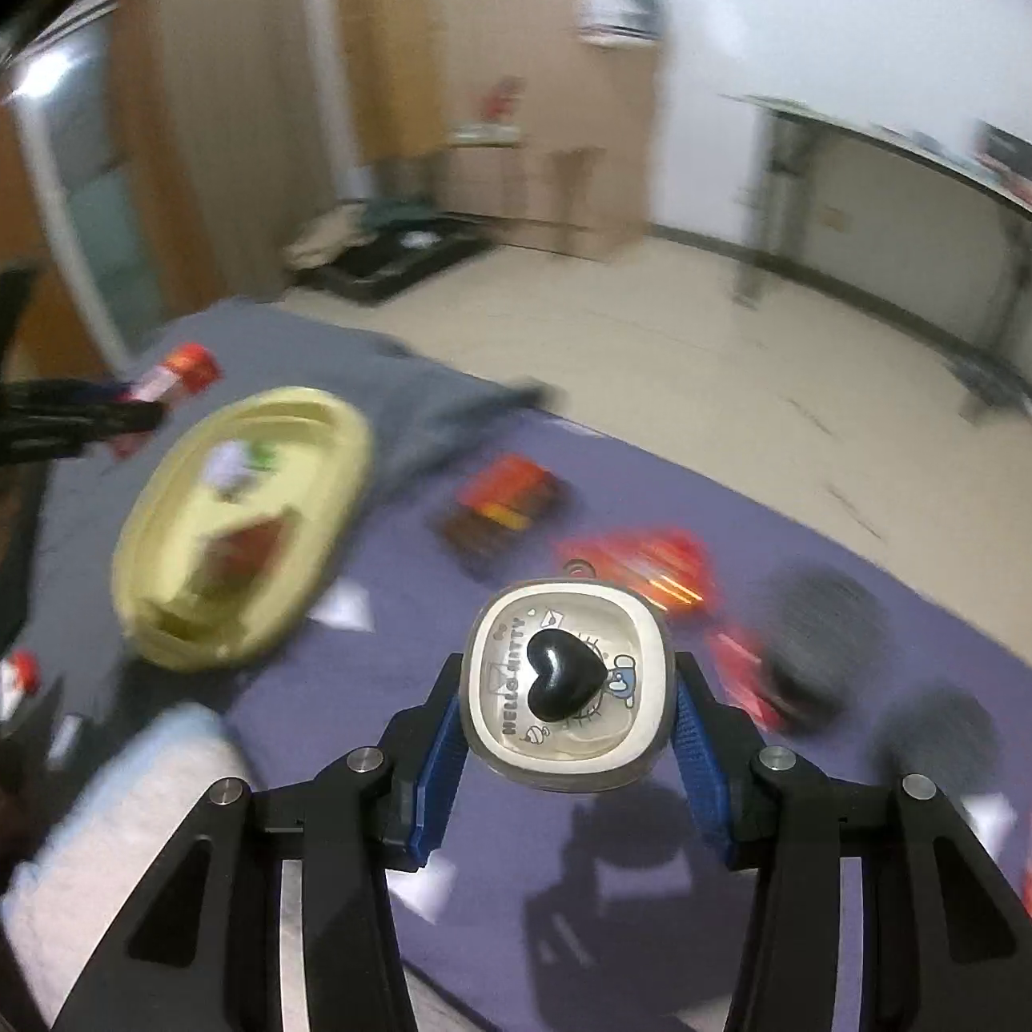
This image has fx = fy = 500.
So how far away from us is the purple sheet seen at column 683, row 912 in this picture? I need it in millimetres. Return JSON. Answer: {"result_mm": 199}
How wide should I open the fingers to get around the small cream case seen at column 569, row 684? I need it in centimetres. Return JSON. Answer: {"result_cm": 4.6}
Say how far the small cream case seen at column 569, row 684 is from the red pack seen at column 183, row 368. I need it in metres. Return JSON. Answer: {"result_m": 0.307}
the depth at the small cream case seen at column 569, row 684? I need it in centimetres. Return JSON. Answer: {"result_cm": 9.9}
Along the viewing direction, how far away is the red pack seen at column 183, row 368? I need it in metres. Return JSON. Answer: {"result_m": 0.238}
